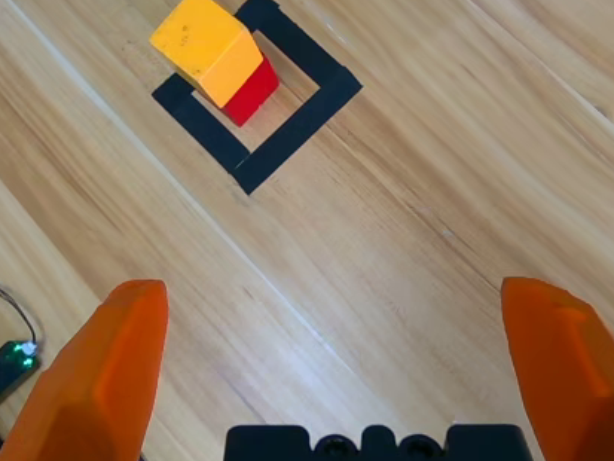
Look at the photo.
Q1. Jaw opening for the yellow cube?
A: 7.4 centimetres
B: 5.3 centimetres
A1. B: 5.3 centimetres

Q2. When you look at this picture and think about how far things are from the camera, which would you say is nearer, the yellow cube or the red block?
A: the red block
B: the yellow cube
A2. B: the yellow cube

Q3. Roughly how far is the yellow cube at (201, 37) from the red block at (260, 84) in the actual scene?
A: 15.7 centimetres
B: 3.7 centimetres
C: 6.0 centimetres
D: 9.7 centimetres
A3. C: 6.0 centimetres

